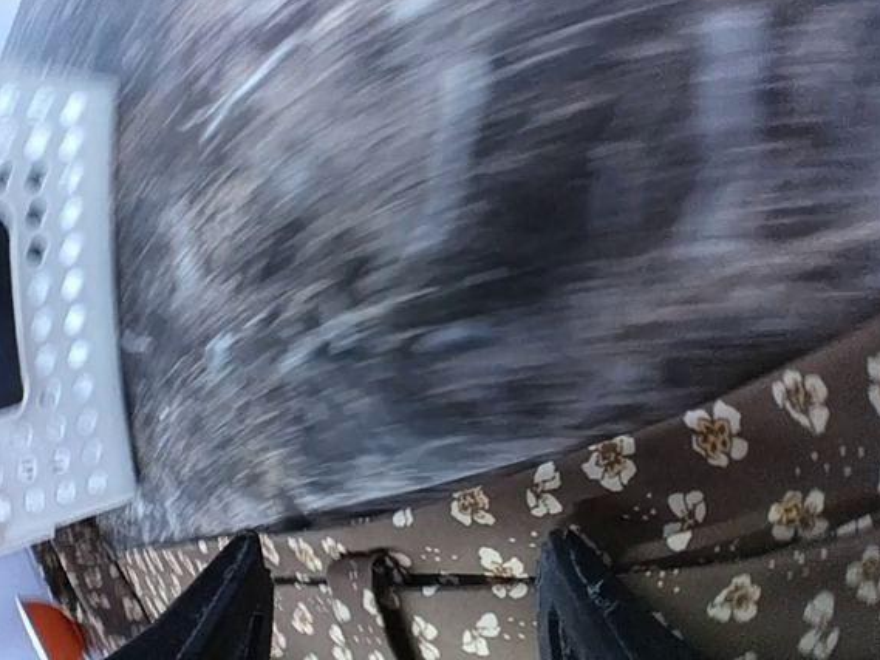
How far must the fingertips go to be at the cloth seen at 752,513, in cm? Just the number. 6.5
